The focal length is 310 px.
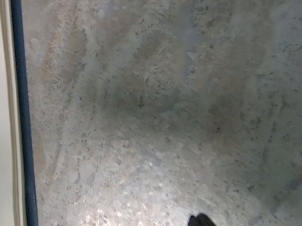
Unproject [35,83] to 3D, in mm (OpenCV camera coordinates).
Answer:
(-53, -12, 138)

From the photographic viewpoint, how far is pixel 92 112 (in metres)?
0.136

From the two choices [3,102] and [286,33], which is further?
[3,102]

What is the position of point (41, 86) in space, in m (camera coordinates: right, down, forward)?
(-0.051, -0.011, 0.138)

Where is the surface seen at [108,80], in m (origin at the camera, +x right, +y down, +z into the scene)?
(-0.018, -0.013, 0.131)

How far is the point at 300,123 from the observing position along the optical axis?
12.2cm

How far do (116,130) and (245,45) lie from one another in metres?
0.058

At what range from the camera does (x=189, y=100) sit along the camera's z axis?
0.127 m

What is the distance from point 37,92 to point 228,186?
0.282 ft

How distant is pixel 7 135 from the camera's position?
147 millimetres

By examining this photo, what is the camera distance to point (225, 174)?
131mm

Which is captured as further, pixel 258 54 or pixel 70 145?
pixel 70 145

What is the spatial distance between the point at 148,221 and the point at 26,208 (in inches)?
2.36

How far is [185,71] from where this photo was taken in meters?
0.125

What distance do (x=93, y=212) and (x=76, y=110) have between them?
4.3 centimetres

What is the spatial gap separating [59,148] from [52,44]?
0.147 ft

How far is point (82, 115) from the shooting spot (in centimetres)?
13.7

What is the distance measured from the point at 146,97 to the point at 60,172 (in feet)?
0.175

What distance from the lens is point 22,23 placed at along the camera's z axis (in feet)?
0.436

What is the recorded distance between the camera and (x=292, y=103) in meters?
0.121
